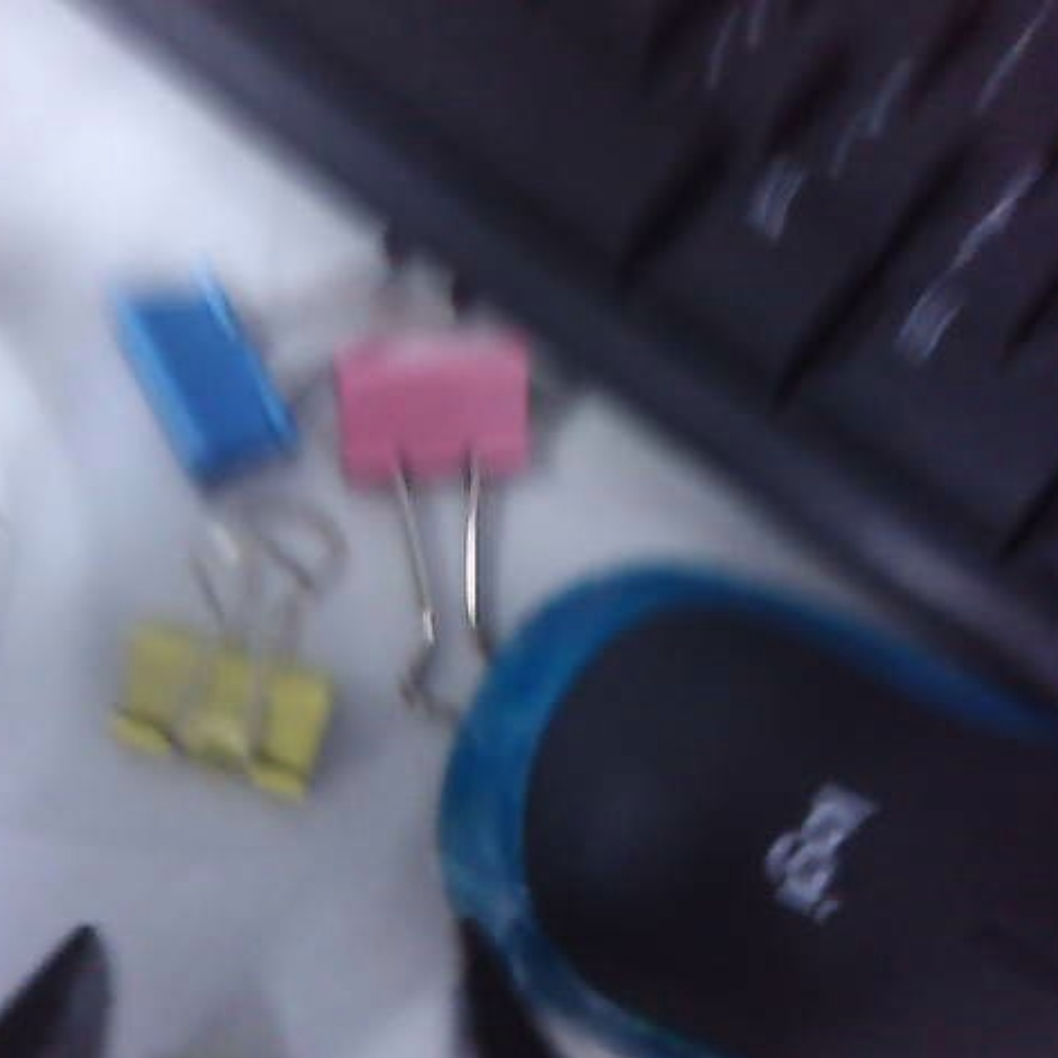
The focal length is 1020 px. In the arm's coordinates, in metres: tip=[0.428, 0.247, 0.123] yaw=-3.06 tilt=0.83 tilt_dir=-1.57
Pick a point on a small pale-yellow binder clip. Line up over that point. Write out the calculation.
Small pale-yellow binder clip: at (228, 701)
Where the gripper would land: (289, 905)
Offset right in the image ~ -0.009 m
Offset up in the image ~ 0.024 m
Image right, in the arm's axes = (cos(yaw), sin(yaw)) = (cos(-3.06), sin(-3.06)) = (-0.997, -0.082)
Image up, in the arm's axes = (-sin(yaw), cos(yaw)) = (0.082, -0.997)
Move = offset right * image right + offset up * image up = -0.009 * (-0.997, -0.082) + 0.024 * (0.082, -0.997) = (0.011, -0.023) m
Target = tip + move = (0.428, 0.247) + (0.011, -0.023) = (0.439, 0.224) m
Length of the move = sqrt(0.011**2 + (-0.023)**2) = 0.025 m
Lined up already (within 0.02 m)? 0.025 >= 0.02, so no
